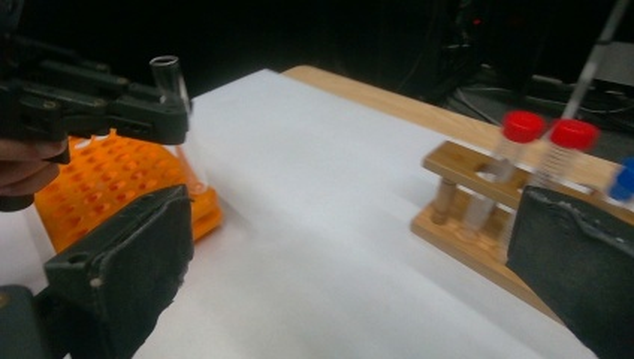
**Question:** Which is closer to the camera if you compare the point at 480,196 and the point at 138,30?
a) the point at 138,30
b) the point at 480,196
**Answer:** b

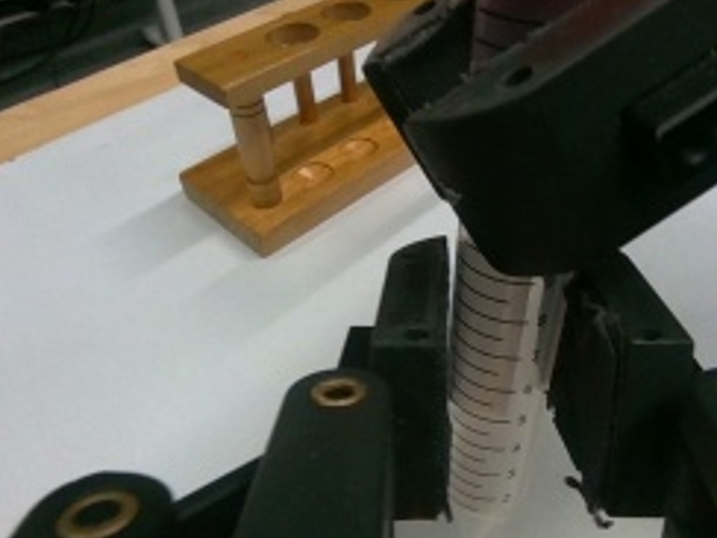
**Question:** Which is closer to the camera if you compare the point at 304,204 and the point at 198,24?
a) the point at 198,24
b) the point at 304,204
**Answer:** b

